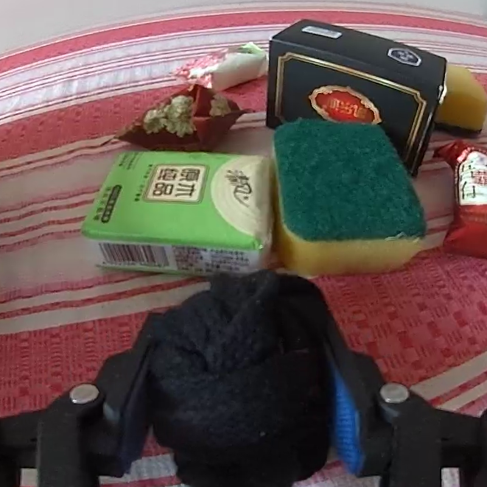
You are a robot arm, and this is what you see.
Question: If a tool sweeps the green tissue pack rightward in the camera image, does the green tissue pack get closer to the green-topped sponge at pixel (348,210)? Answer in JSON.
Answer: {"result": "yes"}

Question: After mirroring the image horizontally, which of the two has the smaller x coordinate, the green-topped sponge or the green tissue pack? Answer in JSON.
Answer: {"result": "the green-topped sponge"}

